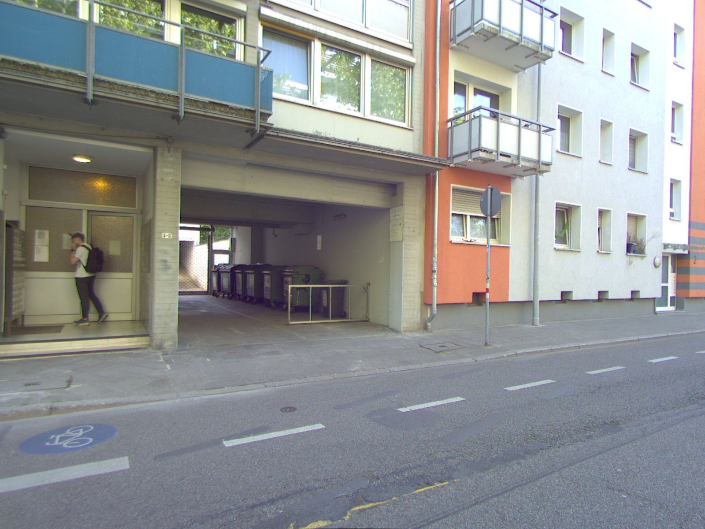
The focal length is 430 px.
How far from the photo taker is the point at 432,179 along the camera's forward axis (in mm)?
10143

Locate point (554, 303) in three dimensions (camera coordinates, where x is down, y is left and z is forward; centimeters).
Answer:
(113, -606, 1295)

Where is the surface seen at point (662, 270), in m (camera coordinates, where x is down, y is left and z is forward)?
(0.24, -12.15, 16.97)

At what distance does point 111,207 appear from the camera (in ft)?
30.3

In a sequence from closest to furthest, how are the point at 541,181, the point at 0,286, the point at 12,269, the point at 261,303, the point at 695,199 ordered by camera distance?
the point at 0,286 → the point at 12,269 → the point at 541,181 → the point at 261,303 → the point at 695,199

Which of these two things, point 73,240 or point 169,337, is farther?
point 73,240

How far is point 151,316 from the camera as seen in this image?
7392 millimetres

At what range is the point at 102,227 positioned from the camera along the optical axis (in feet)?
30.4

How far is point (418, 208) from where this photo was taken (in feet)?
33.7

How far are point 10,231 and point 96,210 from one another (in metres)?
2.16

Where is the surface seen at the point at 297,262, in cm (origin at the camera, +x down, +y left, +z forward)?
(-8, 175, 1376)

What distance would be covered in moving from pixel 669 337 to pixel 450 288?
5446mm

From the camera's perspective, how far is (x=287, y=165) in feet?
29.4

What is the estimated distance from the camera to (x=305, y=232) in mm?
15145

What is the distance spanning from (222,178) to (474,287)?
6.56 meters

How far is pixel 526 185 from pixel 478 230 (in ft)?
6.18

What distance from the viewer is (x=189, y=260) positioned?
1234 inches

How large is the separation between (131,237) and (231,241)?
11.8 metres

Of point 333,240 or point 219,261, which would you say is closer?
point 333,240

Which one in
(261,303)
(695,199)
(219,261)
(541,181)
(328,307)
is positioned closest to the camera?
(328,307)

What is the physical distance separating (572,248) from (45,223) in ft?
44.4

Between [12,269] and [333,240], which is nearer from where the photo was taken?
[12,269]

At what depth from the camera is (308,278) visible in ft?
43.6
